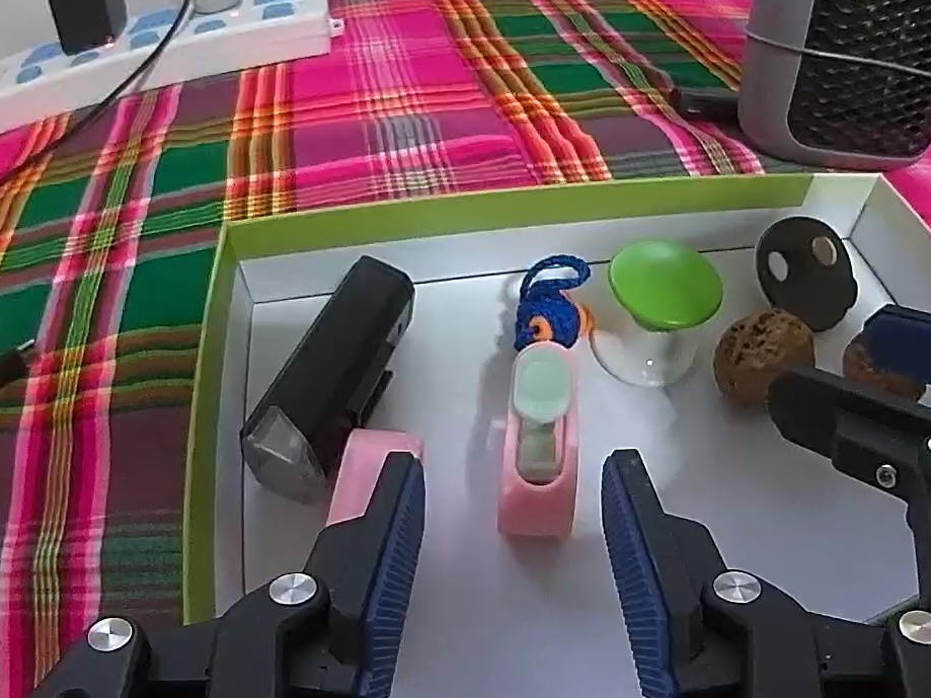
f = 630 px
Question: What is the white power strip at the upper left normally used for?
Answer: Supplying electricity to several devices.

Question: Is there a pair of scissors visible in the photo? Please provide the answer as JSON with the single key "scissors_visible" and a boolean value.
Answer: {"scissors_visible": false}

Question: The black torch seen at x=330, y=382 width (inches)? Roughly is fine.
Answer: About 1 inch, judging by the image.

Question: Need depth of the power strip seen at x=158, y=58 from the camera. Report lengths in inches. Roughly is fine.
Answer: I'd say 11 inches.

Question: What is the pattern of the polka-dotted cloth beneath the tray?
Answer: It is plaid, not polka-dotted.

